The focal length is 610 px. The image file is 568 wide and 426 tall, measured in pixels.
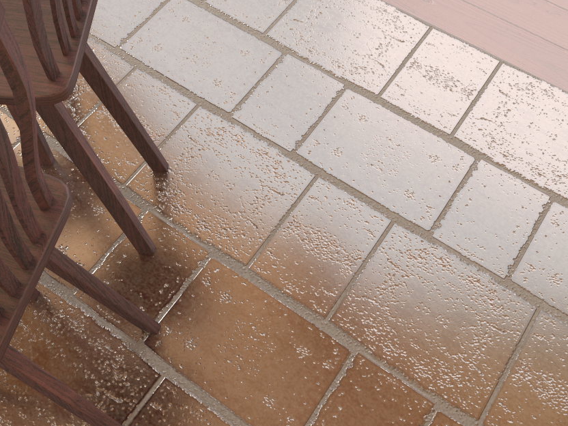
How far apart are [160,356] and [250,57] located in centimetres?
116

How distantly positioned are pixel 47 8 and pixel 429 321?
135 cm

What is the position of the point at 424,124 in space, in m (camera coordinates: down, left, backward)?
(-0.32, -0.51, -2.18)

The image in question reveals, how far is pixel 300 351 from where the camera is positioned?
71.4 inches

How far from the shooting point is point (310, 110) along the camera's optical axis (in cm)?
220

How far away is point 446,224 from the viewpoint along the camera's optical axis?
6.57 ft

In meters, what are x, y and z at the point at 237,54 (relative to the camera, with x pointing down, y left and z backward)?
(-0.61, 0.18, -2.31)

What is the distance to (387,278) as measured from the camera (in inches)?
75.5

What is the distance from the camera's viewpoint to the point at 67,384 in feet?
5.79

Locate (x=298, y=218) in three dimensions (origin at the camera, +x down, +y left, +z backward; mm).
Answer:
(17, -49, -2007)

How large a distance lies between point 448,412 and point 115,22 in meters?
1.85

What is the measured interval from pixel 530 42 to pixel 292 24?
3.03 ft

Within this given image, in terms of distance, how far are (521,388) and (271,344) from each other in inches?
29.2

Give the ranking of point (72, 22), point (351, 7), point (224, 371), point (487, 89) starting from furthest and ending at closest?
1. point (351, 7)
2. point (487, 89)
3. point (224, 371)
4. point (72, 22)

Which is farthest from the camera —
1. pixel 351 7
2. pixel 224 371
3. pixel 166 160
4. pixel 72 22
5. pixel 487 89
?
pixel 351 7

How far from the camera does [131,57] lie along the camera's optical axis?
2297mm

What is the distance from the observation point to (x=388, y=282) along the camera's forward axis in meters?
1.91

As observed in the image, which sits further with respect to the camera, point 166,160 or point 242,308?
point 166,160

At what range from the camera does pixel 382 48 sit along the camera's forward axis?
2.33 metres

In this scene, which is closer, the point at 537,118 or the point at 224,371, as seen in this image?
the point at 224,371

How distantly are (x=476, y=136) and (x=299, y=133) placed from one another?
0.63 meters

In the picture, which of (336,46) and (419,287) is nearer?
(419,287)

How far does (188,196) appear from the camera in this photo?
204 cm
